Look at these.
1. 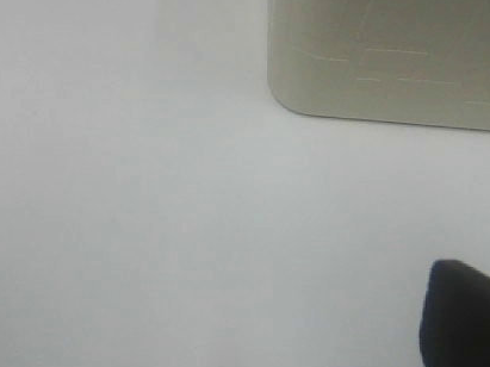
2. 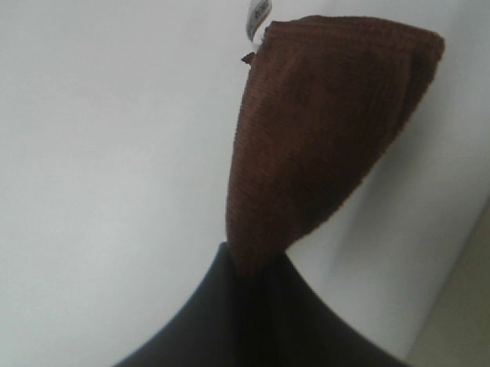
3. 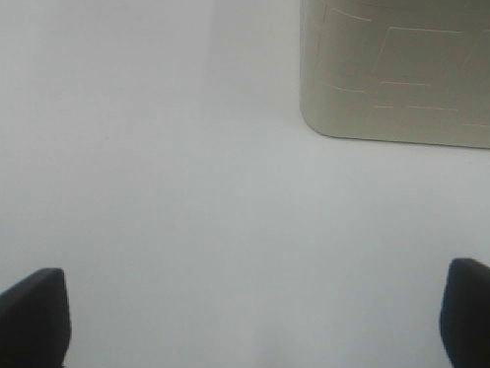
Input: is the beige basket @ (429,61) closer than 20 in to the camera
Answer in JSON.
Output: {"result": true}
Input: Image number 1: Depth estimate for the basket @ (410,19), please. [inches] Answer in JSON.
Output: {"result_in": 13.1}
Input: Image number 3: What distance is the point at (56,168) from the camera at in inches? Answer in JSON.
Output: {"result_in": 15.7}
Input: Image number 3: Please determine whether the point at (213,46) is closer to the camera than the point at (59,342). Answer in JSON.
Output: {"result": false}
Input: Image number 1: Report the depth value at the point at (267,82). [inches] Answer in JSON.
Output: {"result_in": 17.3}
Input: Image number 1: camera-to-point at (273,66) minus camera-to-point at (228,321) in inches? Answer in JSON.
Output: {"result_in": 2.7}
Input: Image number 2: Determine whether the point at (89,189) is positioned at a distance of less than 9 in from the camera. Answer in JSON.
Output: {"result": false}
